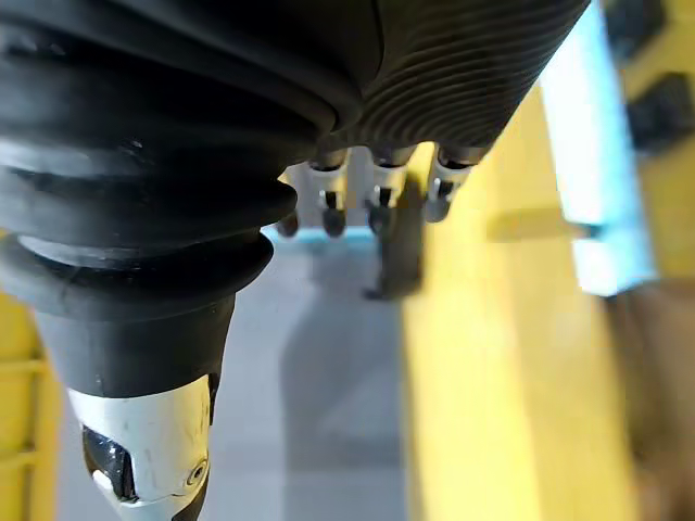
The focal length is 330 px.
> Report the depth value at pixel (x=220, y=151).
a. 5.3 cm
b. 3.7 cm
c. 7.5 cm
a
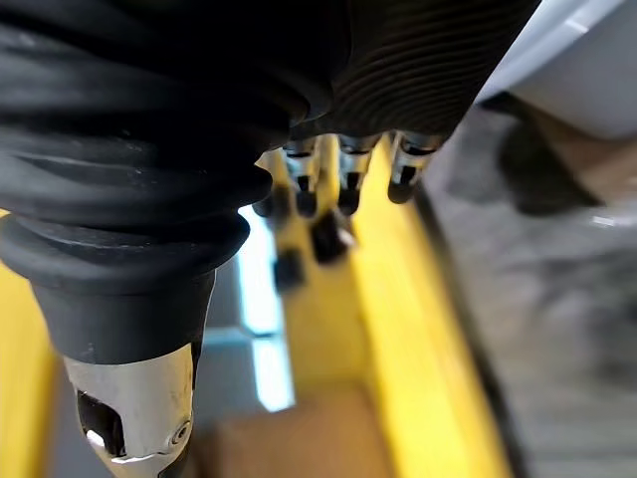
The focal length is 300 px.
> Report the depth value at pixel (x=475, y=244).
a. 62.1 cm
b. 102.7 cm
a
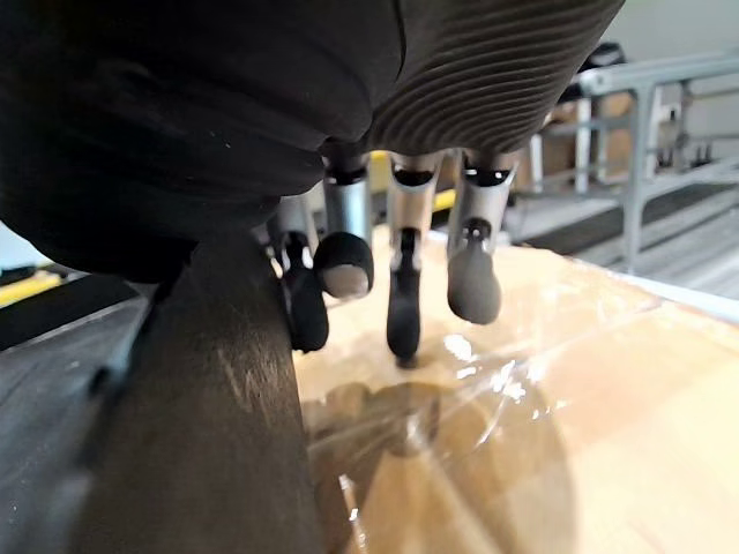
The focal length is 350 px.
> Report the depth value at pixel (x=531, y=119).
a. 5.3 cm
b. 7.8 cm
b
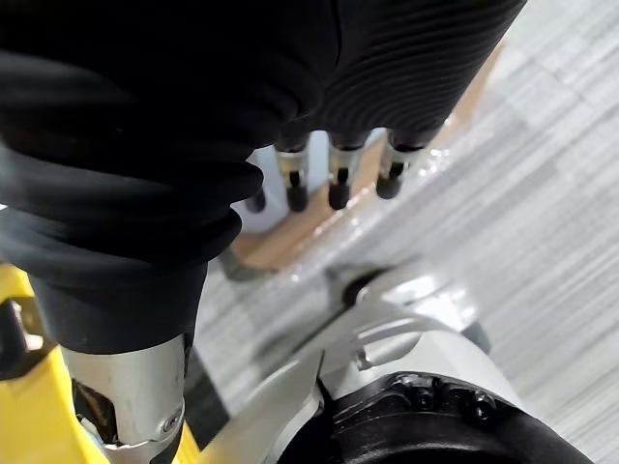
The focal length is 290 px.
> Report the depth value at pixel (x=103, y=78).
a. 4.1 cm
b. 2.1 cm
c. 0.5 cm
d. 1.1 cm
a
